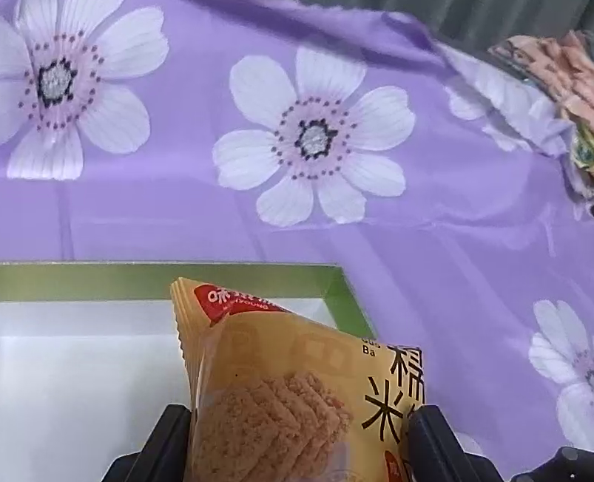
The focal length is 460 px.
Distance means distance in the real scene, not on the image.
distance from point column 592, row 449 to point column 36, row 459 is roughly 18.5 inches
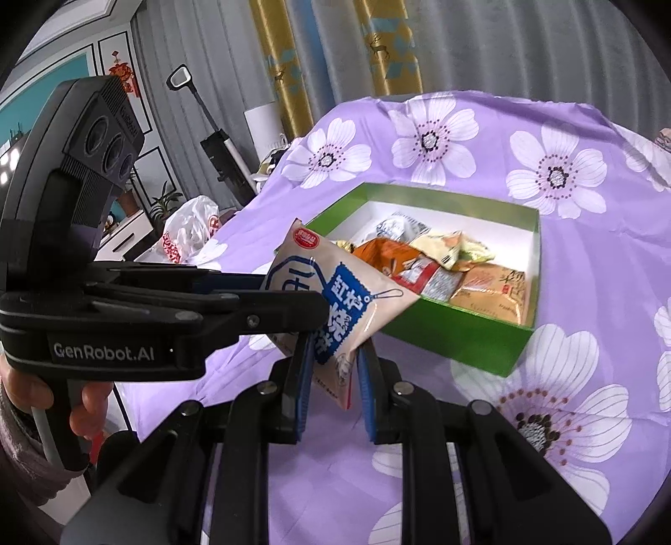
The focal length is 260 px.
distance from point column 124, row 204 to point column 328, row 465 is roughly 93.7 inches
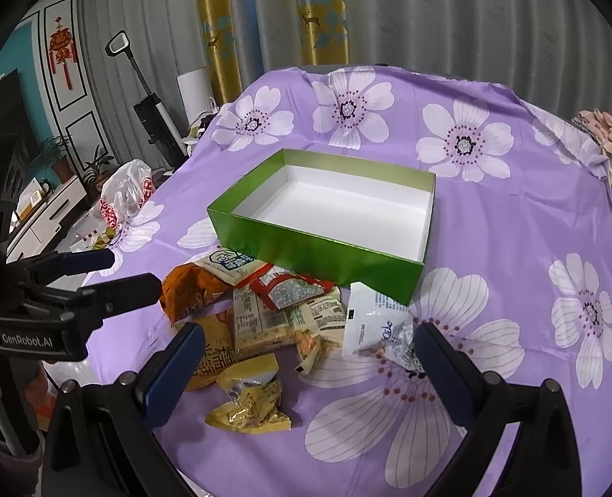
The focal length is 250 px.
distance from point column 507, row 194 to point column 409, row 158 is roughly 9.5 inches
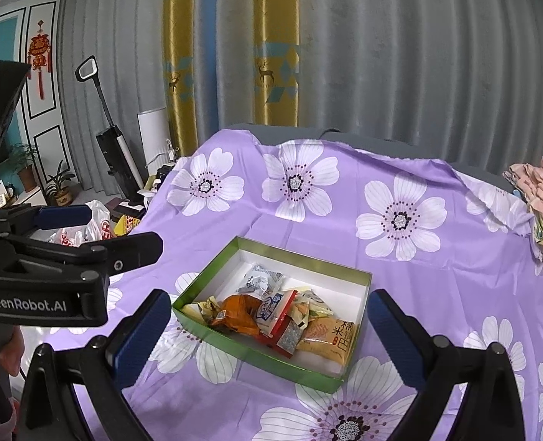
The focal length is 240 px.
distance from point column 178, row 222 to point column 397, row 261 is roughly 22.2 inches
